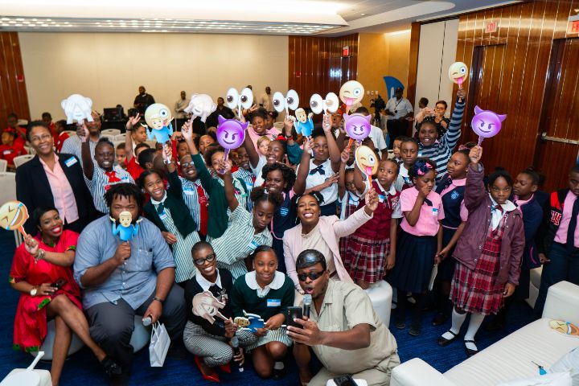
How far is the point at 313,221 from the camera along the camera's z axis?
286 centimetres

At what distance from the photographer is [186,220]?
3.13m

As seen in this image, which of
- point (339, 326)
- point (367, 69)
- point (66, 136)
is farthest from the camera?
point (367, 69)

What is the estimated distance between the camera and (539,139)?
6277 mm

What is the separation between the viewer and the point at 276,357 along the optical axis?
2740 millimetres

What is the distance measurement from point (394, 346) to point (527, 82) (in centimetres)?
570

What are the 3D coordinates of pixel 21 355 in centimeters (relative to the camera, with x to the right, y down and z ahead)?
(-199, 121, 303)

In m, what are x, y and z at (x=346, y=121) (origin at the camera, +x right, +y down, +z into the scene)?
(0.48, -0.60, 3.45)

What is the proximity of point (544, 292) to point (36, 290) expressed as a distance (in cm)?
371

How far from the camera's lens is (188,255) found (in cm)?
314

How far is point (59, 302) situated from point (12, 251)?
9.00ft

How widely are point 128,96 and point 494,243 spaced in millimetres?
12201

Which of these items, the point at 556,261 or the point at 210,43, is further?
the point at 210,43

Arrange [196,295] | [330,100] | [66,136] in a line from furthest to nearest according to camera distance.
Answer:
[66,136], [330,100], [196,295]

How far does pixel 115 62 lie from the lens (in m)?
12.4

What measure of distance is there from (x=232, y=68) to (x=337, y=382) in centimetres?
1278

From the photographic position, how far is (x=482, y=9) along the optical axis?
7191 mm

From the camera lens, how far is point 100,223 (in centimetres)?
280

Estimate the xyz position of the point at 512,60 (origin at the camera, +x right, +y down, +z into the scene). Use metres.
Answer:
(3.64, -2.16, 6.65)

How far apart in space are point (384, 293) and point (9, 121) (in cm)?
800

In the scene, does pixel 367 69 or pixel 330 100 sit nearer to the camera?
pixel 330 100

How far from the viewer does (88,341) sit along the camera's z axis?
2.69 meters

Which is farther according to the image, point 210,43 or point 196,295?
point 210,43
